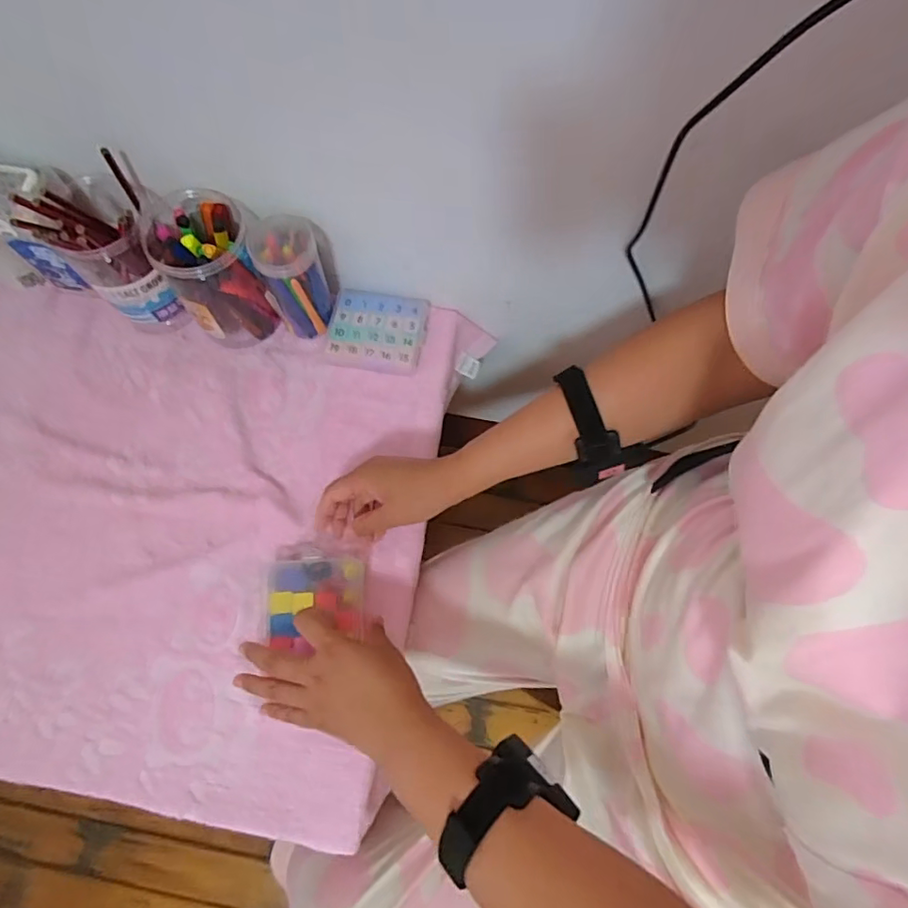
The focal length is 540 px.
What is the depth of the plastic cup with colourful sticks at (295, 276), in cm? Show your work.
Edge pixels: (265, 217), (324, 334)
Real size ≈ 14.6 cm
Size in the image = √((324 - 265)² + (334 - 217)²) = 131 px
Distance from the camera = focal length × real size / size in the image = 540 × 14.6 / 131 = 60.2 cm
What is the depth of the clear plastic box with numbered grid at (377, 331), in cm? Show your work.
Edge pixels: (329, 324), (424, 339)
Real size ≈ 11.5 cm
Size in the image = √((424 - 329)² + (339 - 324)²) = 96 px
Distance from the camera = focal length × real size / size in the image = 540 × 11.5 / 96 = 64.7 cm
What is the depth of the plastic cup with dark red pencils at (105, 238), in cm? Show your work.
Edge pixels: (0, 165), (187, 320)
Real size ≈ 26.3 cm
Size in the image = √((187 - 0)² + (320 - 165)²) = 243 px
Distance from the camera = focal length × real size / size in the image = 540 × 26.3 / 243 = 58.4 cm
